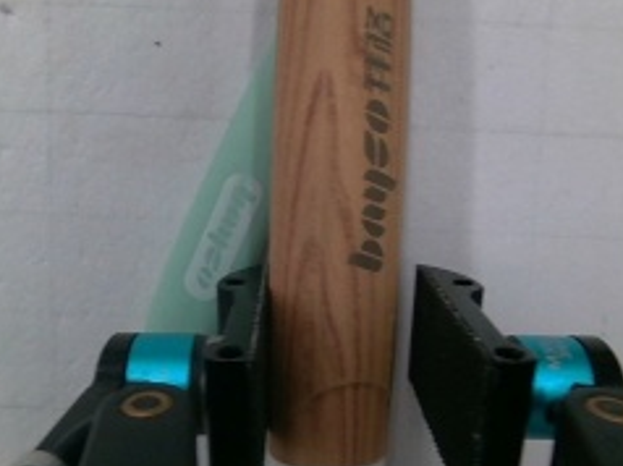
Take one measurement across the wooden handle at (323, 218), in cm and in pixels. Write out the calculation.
Real size ≈ 1.8 cm
Edges: (270, 216), (399, 221)
Apparent size = √((399 - 270)² + (221 - 216)²) = 129 px
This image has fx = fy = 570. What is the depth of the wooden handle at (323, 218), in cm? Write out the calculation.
Depth = focal length · real size / apparent size = 570 · 1.8 / 129 = 8.0 cm
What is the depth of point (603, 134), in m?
0.111
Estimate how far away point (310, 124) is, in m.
0.075
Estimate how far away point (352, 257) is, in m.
0.076
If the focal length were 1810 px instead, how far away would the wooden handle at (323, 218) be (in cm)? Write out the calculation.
Depth = focal length · real size / apparent size = 1810 · 1.8 / 129 = 25.3 cm
